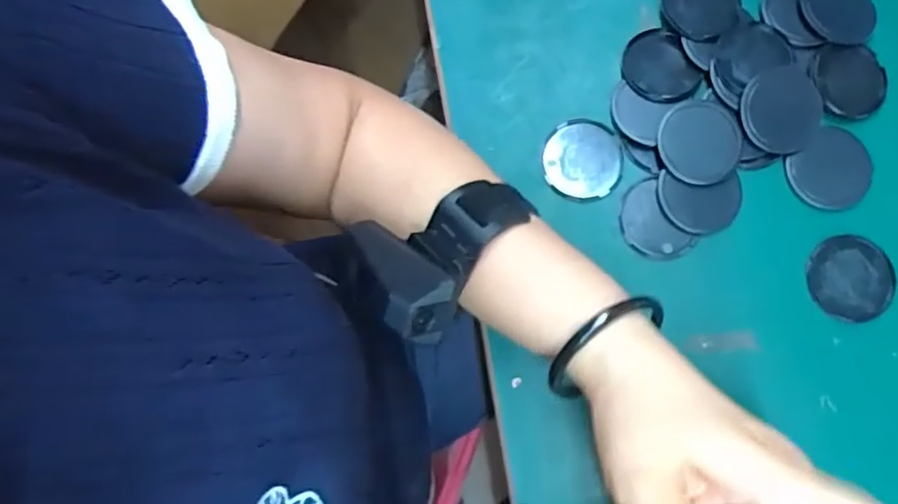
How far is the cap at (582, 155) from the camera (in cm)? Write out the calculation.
Edge pixels: (582, 119), (582, 201)
Actual size ≈ 5.1 cm
Size in pixels = 201 - 119 = 82 px
Focal length ≈ 650 px
Distance = focal length · actual size / size in pixels = 650 · 5.1 / 82 = 40.4 cm
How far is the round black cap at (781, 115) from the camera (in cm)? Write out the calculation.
Edge pixels: (781, 65), (781, 156)
Actual size ≈ 5.5 cm
Size in pixels = 156 - 65 = 91 px
Distance = focal length · actual size / size in pixels = 650 · 5.5 / 91 = 39.3 cm
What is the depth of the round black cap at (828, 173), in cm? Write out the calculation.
Edge pixels: (797, 197), (860, 140)
Actual size ≈ 5.2 cm
Size in pixels = √((860 - 797)² + (197 - 140)²) = 85 px
Distance = focal length · actual size / size in pixels = 650 · 5.2 / 85 = 39.8 cm
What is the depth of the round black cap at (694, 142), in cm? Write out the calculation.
Edge pixels: (699, 99), (699, 186)
Actual size ≈ 5.2 cm
Size in pixels = 186 - 99 = 87 px
Distance = focal length · actual size / size in pixels = 650 · 5.2 / 87 = 38.9 cm
